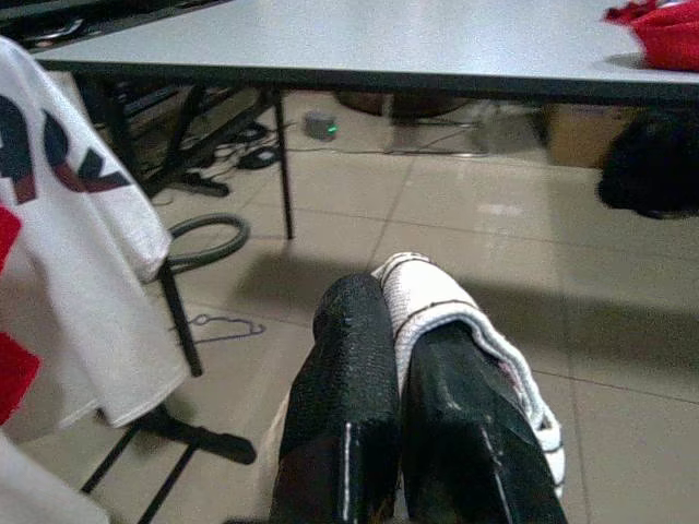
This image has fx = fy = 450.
The depth at the point at (59, 268) is 0.494 m.
The z-distance from the camera to the point at (142, 240) is 0.551 m.
From the lens, the point at (151, 228) is about 0.554 m away.
In camera coordinates, the point at (75, 362) has a depth of 0.543 m.
From where the picture was taken, the point at (301, 376) is about 0.068 m away.
Between the point at (157, 346) and the point at (401, 369), the one more in the foreground is the point at (401, 369).
